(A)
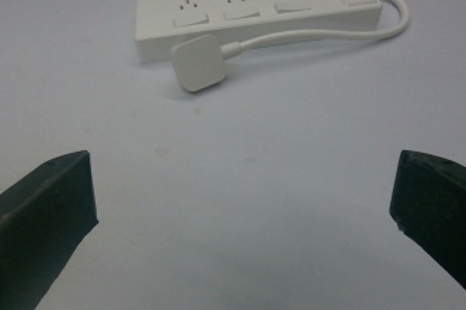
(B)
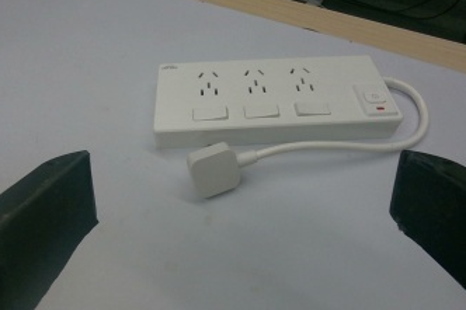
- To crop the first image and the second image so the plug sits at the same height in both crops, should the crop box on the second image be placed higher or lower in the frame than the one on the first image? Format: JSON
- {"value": "lower"}
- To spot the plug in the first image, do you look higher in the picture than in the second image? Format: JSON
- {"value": "yes"}
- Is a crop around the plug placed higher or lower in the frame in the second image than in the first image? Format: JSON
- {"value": "lower"}
